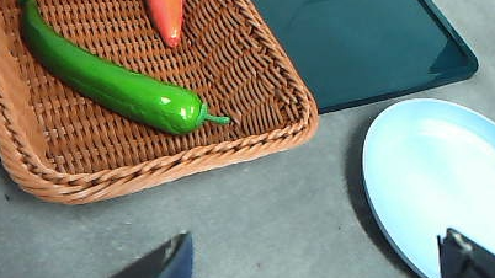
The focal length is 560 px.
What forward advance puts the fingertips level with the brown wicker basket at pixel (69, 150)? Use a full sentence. Measured along the approach axis, the fingertips are short of the brown wicker basket at pixel (69, 150) by 21.3 cm.
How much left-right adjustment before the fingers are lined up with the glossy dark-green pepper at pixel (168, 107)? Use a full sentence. Measured left/right from the fingertips, the glossy dark-green pepper at pixel (168, 107) sits 9.7 cm to the left.
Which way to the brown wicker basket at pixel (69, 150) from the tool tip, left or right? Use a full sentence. Relative to my fingers, the brown wicker basket at pixel (69, 150) is on my left.
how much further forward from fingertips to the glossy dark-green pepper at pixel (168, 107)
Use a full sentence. The forward offset of the glossy dark-green pepper at pixel (168, 107) from the gripper's fingertips along the gripper's axis is 23.2 cm.
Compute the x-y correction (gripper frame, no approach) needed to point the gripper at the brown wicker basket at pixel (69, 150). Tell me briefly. It's 15.6 cm to the left and 6.1 cm down.
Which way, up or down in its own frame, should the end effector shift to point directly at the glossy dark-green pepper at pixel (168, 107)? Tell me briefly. You'd move down.
